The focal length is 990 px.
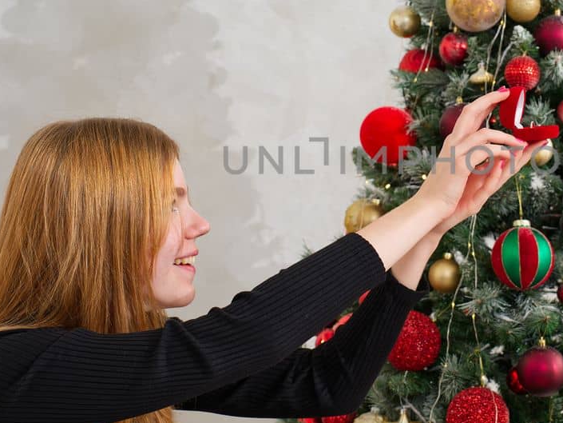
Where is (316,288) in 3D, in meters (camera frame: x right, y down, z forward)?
(0.04, 0.09, 1.11)

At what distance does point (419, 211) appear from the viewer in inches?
46.5

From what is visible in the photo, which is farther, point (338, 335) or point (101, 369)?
point (338, 335)

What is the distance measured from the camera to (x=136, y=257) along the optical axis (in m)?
1.28

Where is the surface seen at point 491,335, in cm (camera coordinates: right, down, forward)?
(39, 23, 181)

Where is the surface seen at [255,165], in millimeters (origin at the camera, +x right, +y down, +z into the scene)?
(-74, -135, 2880)

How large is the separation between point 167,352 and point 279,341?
0.40 feet

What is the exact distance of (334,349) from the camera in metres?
1.37

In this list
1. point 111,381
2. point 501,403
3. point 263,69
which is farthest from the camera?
point 263,69

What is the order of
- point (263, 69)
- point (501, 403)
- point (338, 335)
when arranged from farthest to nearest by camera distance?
point (263, 69) > point (501, 403) > point (338, 335)

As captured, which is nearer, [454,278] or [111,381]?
[111,381]

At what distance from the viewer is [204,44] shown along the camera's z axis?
9.42 ft

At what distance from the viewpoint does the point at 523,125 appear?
1757 millimetres

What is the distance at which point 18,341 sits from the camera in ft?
3.82

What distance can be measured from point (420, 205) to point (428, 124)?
75 cm

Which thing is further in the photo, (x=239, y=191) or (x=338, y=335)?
(x=239, y=191)

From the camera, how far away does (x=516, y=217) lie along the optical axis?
1.87 meters

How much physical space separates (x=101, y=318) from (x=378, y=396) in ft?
2.46

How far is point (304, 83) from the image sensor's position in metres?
2.86

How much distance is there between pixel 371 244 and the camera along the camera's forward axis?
1.14 m

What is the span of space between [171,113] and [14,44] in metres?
0.48

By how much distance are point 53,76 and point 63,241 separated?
172 cm

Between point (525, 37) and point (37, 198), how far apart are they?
3.22 ft
